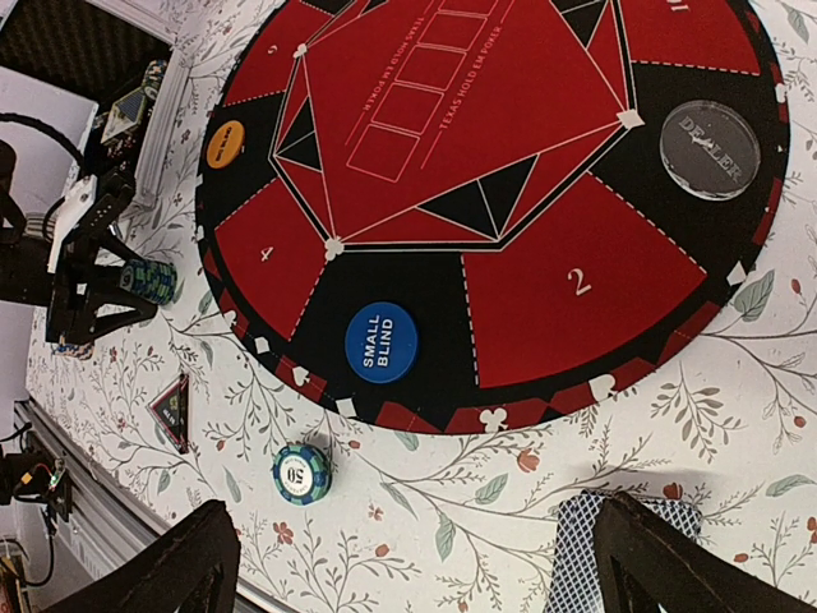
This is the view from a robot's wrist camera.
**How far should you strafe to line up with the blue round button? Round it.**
0.02 m left

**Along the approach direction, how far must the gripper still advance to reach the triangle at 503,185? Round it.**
0.19 m

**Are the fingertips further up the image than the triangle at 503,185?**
no

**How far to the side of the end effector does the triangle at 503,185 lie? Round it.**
0.05 m right

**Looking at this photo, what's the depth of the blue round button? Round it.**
0.26 m

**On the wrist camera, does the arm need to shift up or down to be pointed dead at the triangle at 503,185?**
up

